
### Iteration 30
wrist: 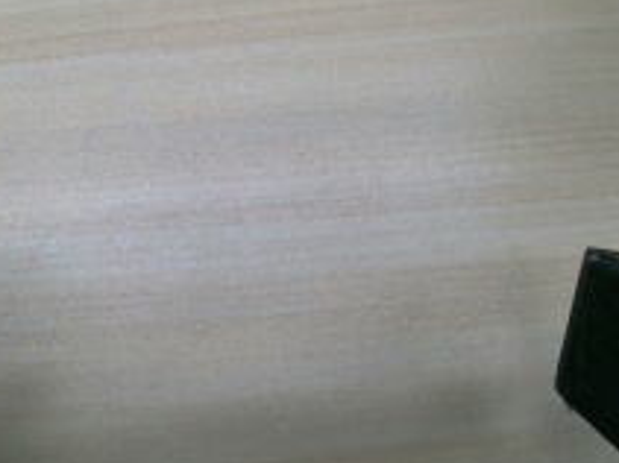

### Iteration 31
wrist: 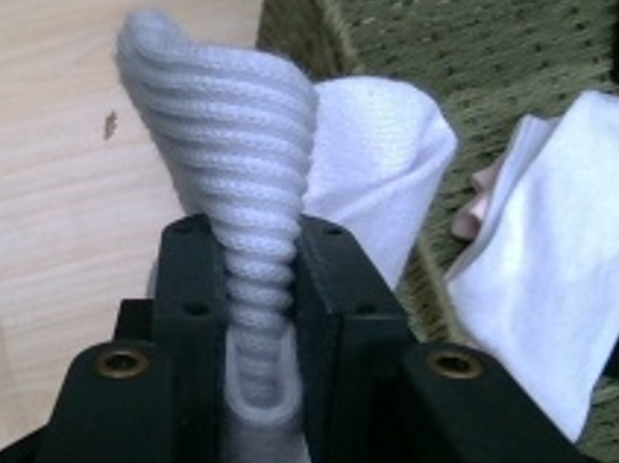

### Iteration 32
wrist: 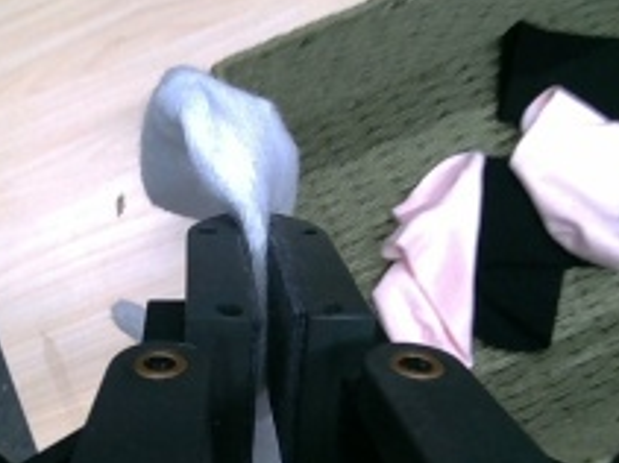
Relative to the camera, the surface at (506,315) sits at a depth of 43.0 centimetres.
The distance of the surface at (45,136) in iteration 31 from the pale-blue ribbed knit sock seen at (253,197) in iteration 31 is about 24.7 centimetres.
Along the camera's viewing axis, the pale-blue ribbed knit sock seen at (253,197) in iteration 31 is 10.3 centimetres out.
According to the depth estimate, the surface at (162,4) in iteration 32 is 47.5 centimetres from the camera.
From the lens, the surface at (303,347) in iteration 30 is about 11.1 centimetres away.
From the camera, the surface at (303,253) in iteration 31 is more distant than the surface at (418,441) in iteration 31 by 3.0 centimetres.
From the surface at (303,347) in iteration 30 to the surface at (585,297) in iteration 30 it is 4.4 centimetres.
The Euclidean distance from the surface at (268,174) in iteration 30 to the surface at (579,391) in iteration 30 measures 6.3 centimetres.
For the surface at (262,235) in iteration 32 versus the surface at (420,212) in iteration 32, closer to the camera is the surface at (262,235) in iteration 32.
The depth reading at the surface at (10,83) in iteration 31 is 31.6 centimetres.
